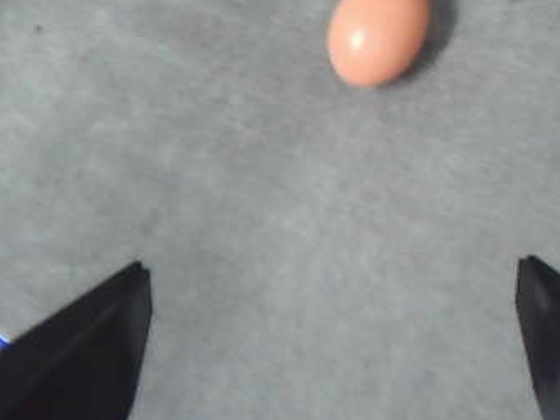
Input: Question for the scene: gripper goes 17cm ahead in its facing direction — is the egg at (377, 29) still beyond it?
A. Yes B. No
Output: A.
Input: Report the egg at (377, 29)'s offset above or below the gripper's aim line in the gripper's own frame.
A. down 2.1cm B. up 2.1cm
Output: A.
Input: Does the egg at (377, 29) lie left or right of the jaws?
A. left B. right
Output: B.
